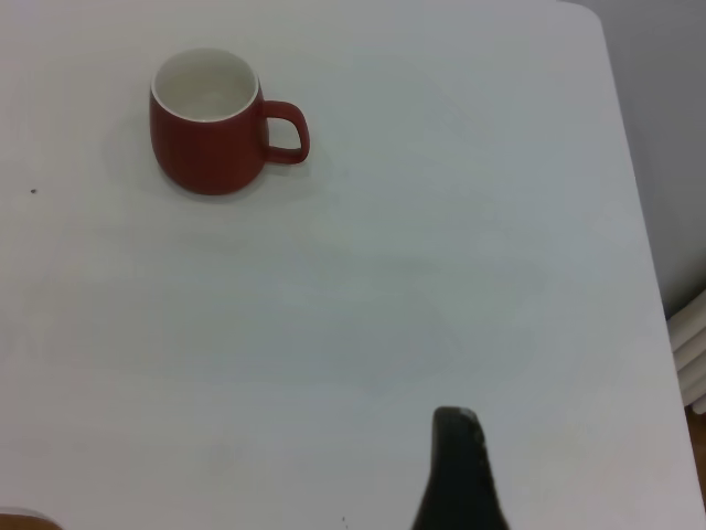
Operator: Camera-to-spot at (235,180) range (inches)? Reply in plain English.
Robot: The spot at (235,180) sits 21.5 in from the camera.
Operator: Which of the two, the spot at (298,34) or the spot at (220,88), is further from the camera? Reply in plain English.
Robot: As for the spot at (298,34) and the spot at (220,88), the farther away is the spot at (298,34).
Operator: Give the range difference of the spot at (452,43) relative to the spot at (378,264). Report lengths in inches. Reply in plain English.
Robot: The extra depth of the spot at (452,43) over the spot at (378,264) is 5.6 in.
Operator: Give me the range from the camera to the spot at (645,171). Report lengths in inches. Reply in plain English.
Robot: The distance from the camera to the spot at (645,171) is 36.0 in.
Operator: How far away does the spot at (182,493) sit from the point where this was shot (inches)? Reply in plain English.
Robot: The spot at (182,493) appears at a camera distance of 17.4 in.
